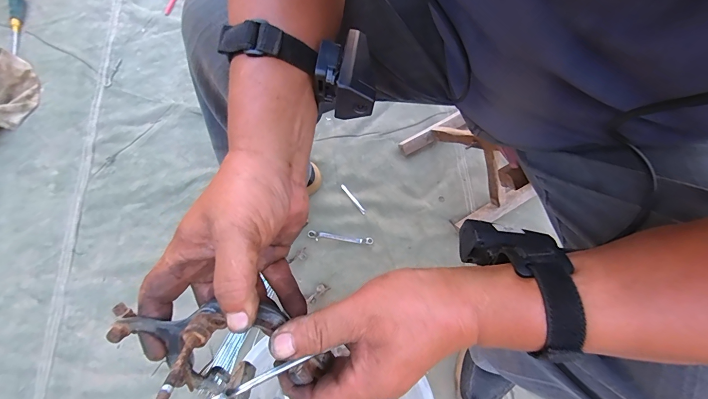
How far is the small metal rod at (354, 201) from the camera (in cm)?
77.3
